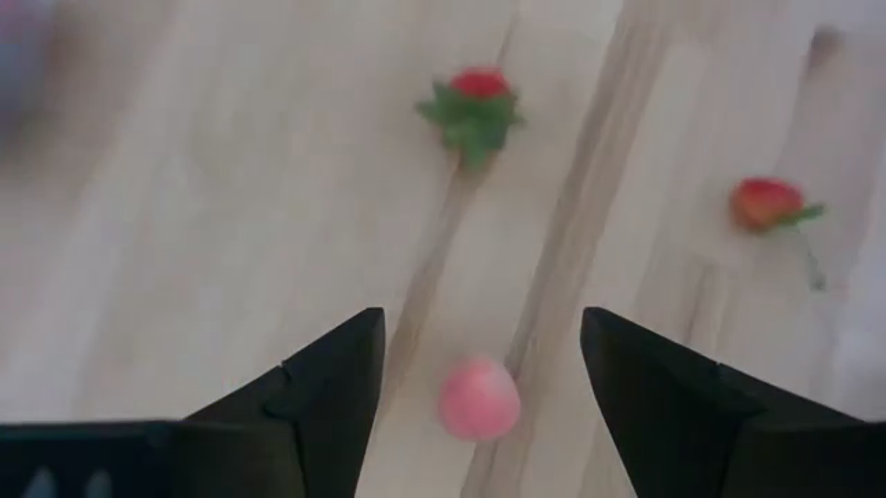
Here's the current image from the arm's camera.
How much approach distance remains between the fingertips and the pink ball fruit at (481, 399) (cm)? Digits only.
3.5
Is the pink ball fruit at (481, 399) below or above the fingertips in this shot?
below
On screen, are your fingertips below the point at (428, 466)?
no
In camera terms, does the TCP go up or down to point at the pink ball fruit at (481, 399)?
down
